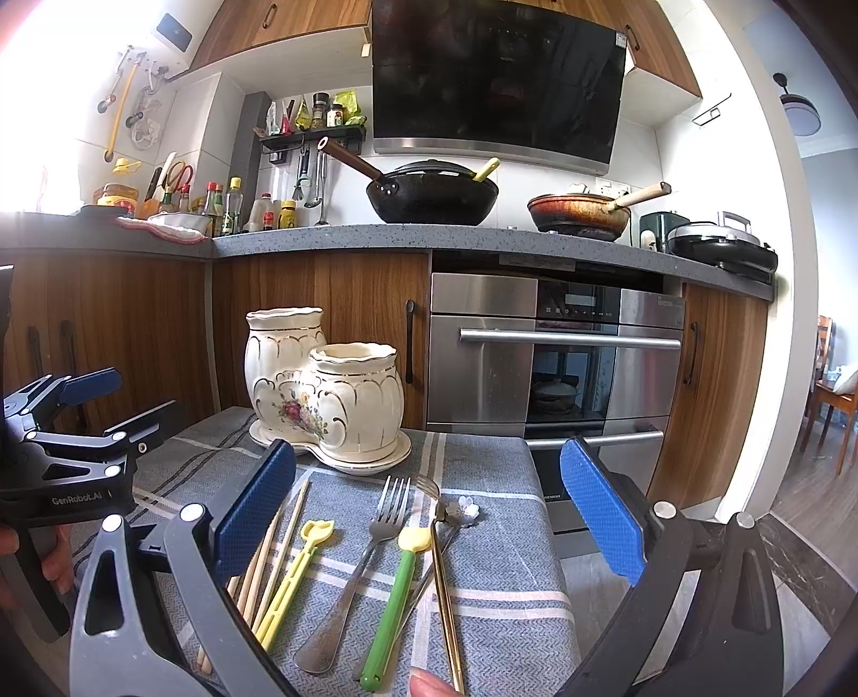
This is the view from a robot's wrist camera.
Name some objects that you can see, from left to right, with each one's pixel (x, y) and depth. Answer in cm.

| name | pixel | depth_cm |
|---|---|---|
| wooden chopstick | [254, 582] | 14.9 |
| yellow plastic utensil | [314, 533] | 20.7 |
| white ceramic utensil holder | [346, 400] | 26.6 |
| silver fork | [427, 485] | 28.9 |
| black wok | [430, 191] | 70.7 |
| stainless steel oven | [546, 363] | 61.6 |
| brown frying pan | [592, 216] | 73.9 |

